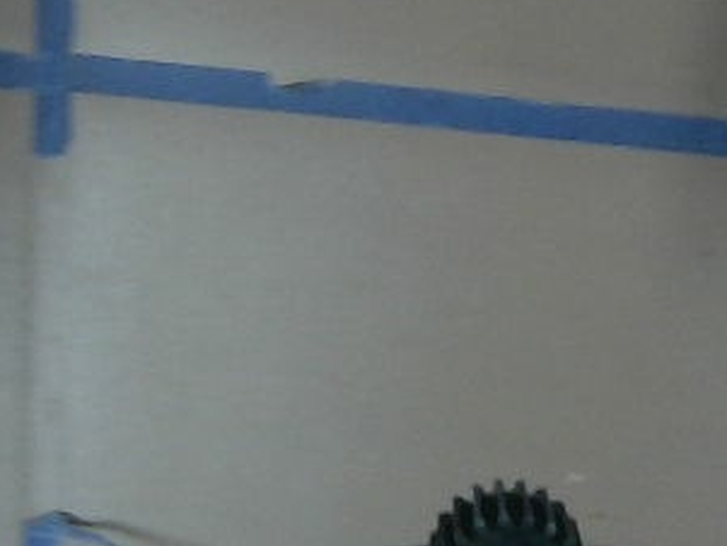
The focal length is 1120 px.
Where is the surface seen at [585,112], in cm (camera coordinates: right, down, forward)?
(5.7, -4.1, 28.6)

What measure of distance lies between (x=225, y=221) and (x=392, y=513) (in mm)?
94

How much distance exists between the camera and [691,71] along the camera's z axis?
0.282 meters

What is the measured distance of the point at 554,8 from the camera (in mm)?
279

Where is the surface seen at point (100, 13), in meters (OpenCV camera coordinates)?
(-0.066, -0.066, 0.285)

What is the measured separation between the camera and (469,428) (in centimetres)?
31.0

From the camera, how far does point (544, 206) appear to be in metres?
0.293

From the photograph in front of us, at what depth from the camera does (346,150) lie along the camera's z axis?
0.291 m

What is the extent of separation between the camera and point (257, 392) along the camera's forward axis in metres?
0.310

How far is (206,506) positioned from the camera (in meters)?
0.319

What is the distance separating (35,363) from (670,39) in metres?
0.189

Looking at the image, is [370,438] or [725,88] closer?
[725,88]

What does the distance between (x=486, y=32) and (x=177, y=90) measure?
0.080 m

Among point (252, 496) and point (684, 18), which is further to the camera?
point (252, 496)

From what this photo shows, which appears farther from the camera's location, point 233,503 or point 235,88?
point 233,503

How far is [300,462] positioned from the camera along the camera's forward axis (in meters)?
0.315

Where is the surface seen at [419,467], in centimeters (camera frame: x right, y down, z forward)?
(1.5, 5.4, 31.4)

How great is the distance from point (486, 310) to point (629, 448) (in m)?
0.056

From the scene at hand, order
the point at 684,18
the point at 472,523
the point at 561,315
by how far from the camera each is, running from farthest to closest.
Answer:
the point at 561,315 > the point at 684,18 > the point at 472,523

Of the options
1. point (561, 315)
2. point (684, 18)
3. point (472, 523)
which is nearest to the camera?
point (472, 523)

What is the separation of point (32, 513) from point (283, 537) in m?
0.070

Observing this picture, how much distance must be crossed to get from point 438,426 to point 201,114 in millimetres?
105

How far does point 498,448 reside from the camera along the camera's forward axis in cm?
31.1
